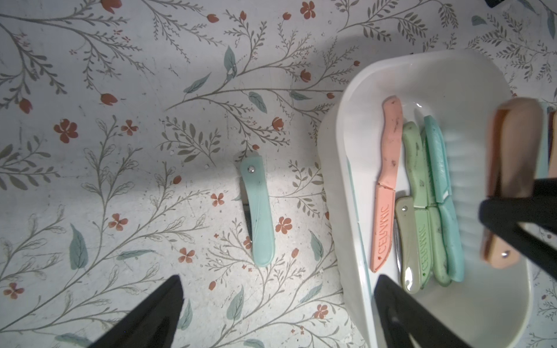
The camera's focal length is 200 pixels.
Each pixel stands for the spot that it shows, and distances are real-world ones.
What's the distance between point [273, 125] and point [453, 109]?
7.2 inches
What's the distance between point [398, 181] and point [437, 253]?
3.5 inches
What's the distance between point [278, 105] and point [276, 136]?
1.1 inches
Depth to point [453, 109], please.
7.8 inches
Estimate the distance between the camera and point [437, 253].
8.7 inches
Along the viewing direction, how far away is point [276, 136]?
7.5 inches
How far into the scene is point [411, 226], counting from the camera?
8.4 inches
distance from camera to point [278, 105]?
7.5 inches
